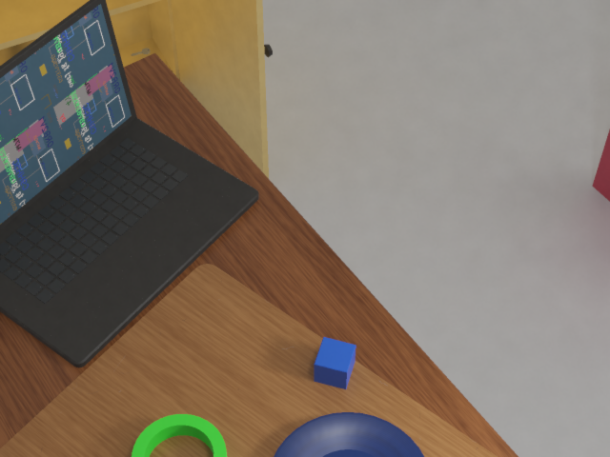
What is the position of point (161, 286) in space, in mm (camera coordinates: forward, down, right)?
(1401, 71, -177)

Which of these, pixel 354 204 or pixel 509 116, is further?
pixel 509 116

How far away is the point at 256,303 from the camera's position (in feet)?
4.589

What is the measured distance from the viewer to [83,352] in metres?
1.340

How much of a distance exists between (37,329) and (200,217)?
10.00 inches

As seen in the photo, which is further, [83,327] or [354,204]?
[354,204]

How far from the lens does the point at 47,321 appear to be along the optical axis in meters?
1.368

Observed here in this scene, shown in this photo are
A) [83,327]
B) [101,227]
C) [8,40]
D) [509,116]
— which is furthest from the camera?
[509,116]

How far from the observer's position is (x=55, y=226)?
1.459 meters

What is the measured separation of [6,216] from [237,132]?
120.9 centimetres

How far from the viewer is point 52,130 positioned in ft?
4.780

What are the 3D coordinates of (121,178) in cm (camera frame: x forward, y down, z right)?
(150.9, -6.6, -24.4)

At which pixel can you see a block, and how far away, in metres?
(335,363), 1.299 metres

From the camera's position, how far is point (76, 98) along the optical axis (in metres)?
1.468

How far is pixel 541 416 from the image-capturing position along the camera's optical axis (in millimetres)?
2281

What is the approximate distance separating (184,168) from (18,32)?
3.950ft

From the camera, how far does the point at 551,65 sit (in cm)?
291.7

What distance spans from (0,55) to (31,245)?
4.799 ft
